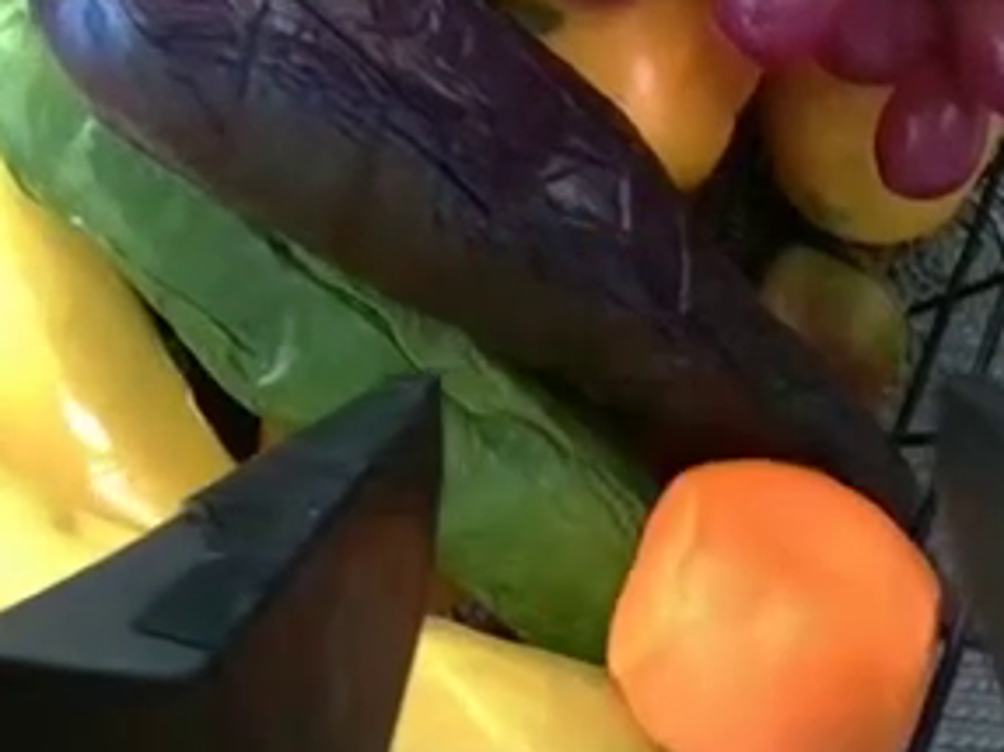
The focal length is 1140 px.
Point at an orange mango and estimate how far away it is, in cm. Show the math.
Pixel: (778, 634)
Endpoints: (631, 572), (926, 690)
Apparent size = √((926 − 631)² + (690 − 572)²) = 318 px
Real size ≈ 3.8 cm
Depth = focal length × real size ÷ apparent size = 1140 × 3.8 ÷ 318 = 13.6 cm
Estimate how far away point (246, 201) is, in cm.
14.1
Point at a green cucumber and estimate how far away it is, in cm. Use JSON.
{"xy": [306, 306], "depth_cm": 15.7}
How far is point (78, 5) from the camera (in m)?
0.129
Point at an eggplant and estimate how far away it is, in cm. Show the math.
Pixel: (428, 166)
Endpoints: (434, 315), (586, 84)
Apparent size = √((586 − 434)² + (315 − 84)²) = 277 px
Real size ≈ 3.6 cm
Depth = focal length × real size ÷ apparent size = 1140 × 3.6 ÷ 277 = 14.8 cm
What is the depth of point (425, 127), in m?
0.133
